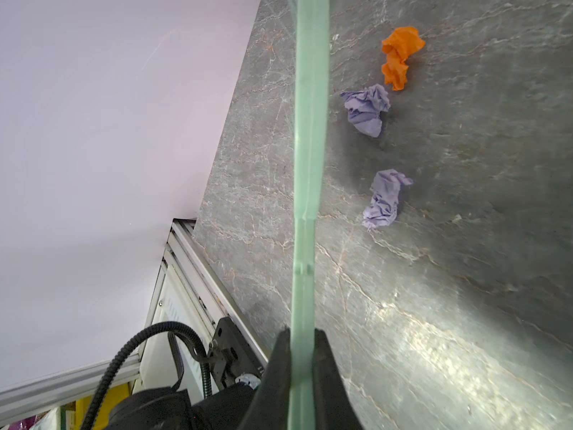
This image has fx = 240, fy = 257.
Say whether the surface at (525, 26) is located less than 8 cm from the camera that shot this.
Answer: no
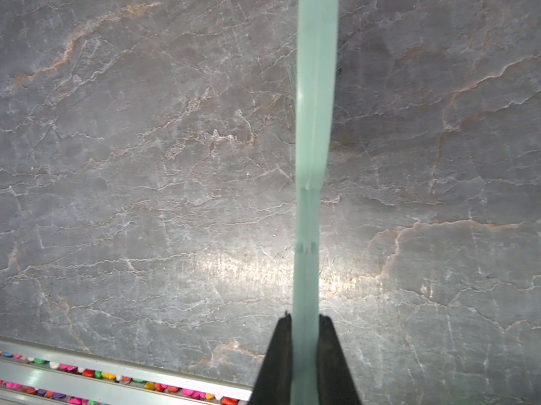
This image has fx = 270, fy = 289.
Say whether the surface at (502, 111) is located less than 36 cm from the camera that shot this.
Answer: yes
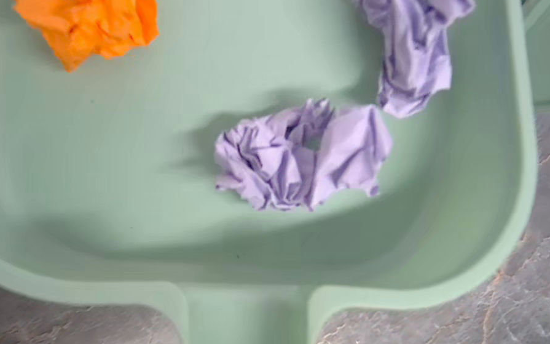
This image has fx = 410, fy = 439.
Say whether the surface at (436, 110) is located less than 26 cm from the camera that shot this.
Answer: yes
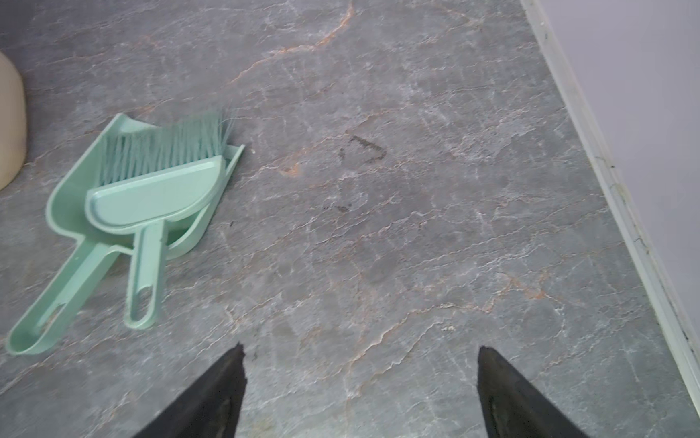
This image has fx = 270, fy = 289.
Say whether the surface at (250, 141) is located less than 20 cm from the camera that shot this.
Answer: no
